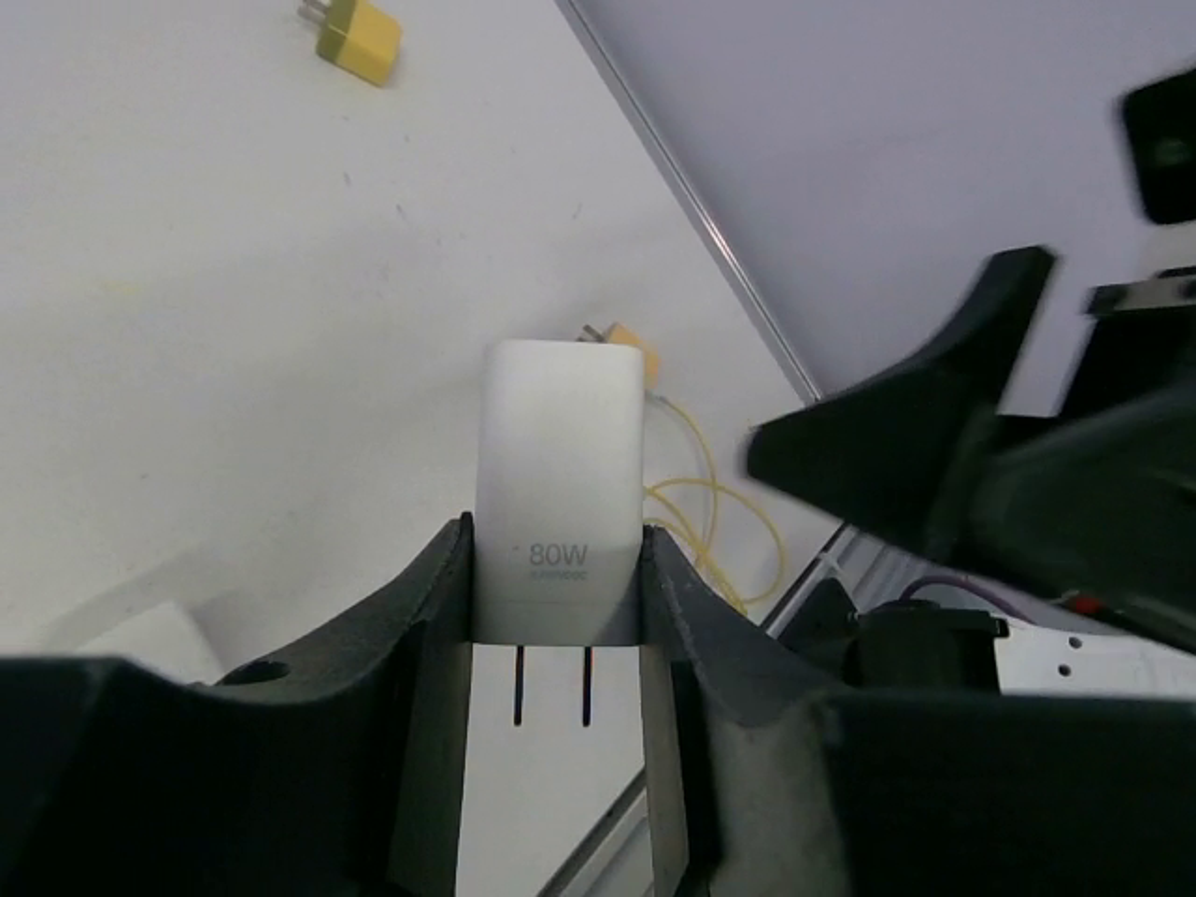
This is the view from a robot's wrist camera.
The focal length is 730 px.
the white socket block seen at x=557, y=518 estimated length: 2.1in
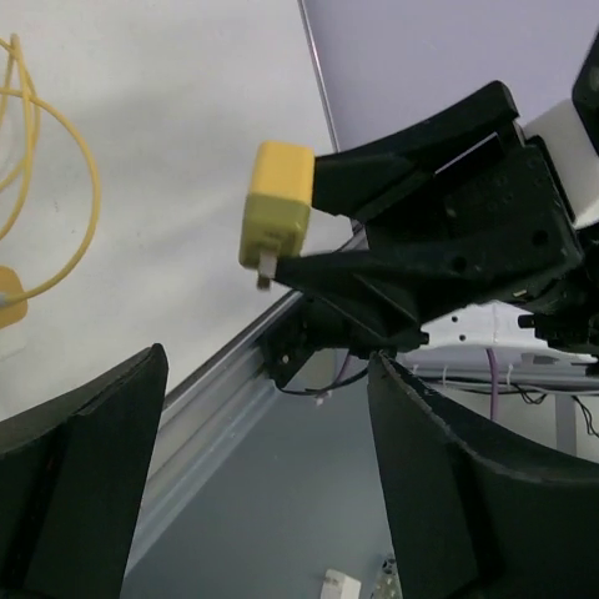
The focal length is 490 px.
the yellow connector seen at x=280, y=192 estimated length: 1.9in
